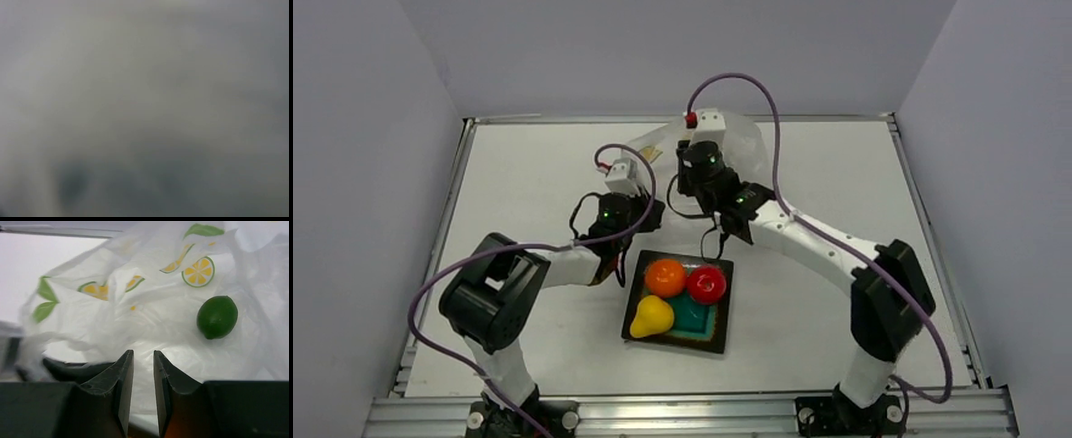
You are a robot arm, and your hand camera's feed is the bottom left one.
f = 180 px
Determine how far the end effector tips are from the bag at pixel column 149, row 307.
23.1 cm.
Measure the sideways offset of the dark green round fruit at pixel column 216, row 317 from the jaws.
Right 12.4 cm.
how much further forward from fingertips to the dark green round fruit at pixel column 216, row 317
12.9 cm.
